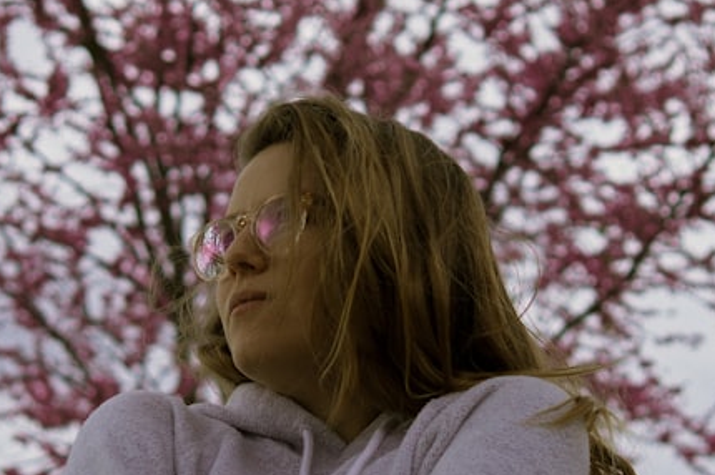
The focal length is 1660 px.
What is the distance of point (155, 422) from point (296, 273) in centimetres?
22

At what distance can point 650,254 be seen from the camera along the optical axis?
5210 mm

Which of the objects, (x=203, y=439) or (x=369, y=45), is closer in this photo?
(x=203, y=439)

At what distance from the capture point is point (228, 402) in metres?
1.82

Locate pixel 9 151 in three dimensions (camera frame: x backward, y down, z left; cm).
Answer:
(-515, -26, 108)

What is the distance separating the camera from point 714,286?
529 centimetres

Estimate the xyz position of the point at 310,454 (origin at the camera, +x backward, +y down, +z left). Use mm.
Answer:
(-1694, 223, 49)

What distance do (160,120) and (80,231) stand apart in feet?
1.51

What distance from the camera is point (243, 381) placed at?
6.41 feet

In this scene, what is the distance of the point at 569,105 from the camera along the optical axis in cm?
523

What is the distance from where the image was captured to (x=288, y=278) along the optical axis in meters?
1.75

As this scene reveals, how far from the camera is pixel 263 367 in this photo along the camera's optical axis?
5.77 ft

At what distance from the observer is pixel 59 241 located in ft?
16.4

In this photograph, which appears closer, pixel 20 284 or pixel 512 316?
pixel 512 316

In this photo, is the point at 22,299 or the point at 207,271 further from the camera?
the point at 22,299

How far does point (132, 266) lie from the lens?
5108 mm

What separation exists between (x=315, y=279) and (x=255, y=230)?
0.09 metres

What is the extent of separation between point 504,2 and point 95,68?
1304 mm

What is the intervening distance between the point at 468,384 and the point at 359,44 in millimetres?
3605

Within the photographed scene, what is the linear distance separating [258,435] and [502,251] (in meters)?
3.23

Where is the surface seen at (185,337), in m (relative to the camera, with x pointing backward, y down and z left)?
(-2.37, 0.14, 0.25)
